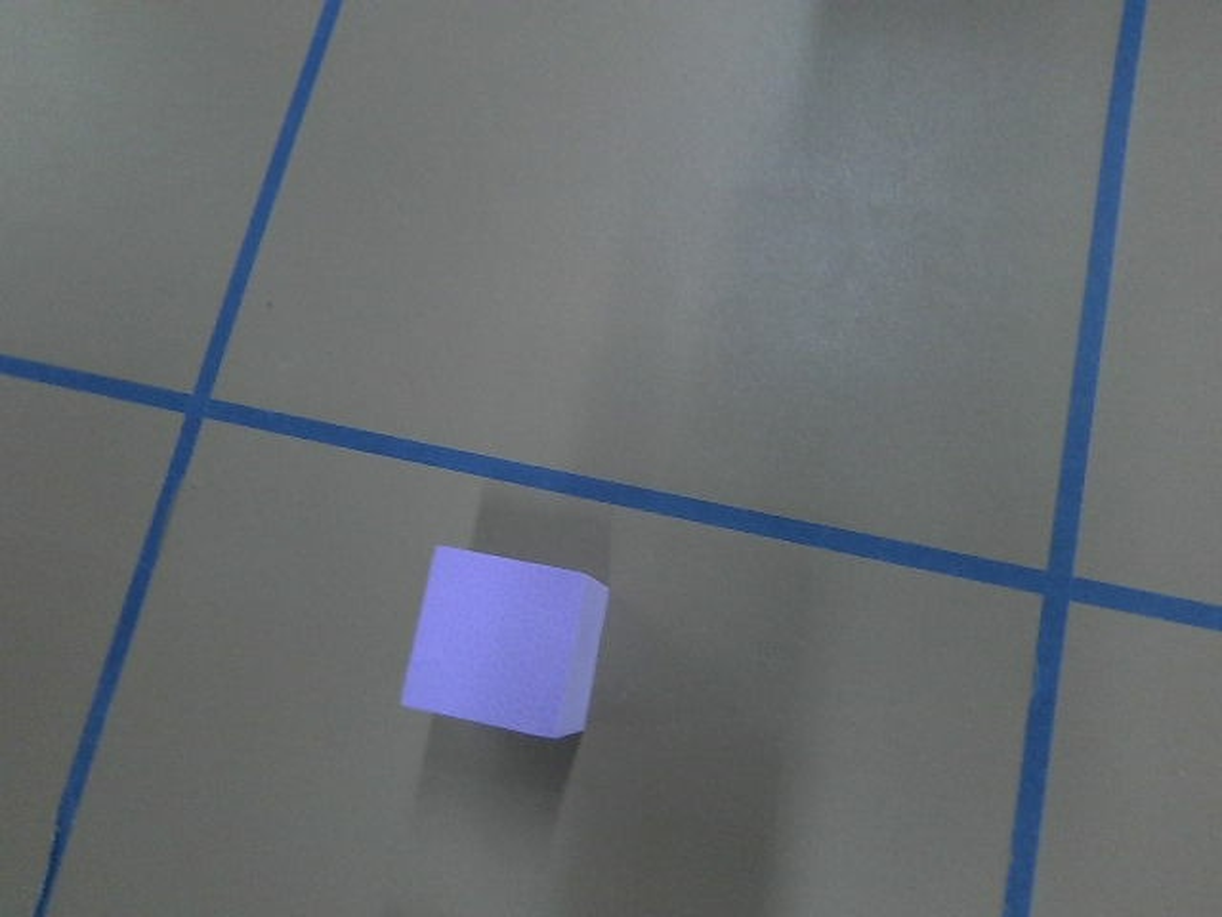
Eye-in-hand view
The purple block appears at a camera distance of 13.0 inches.
A grasp on the purple block requires a jaw opening of about 2.9 inches.
